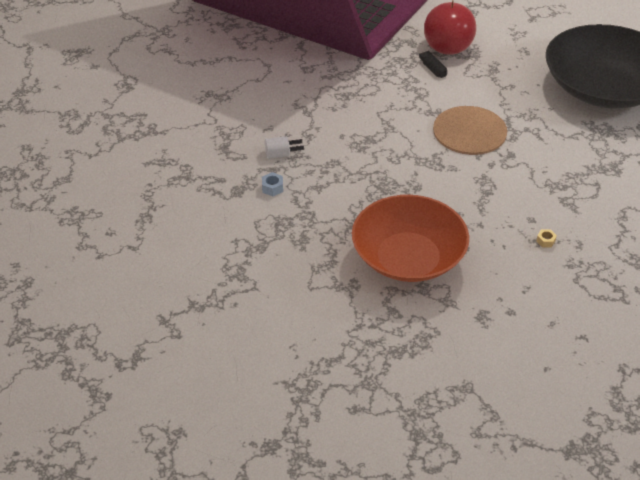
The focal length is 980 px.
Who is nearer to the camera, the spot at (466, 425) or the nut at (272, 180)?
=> the spot at (466, 425)
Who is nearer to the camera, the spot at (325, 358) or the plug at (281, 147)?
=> the spot at (325, 358)
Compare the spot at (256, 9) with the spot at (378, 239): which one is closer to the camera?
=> the spot at (378, 239)
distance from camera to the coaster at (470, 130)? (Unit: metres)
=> 1.27 m
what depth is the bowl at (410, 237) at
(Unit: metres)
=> 1.14 m
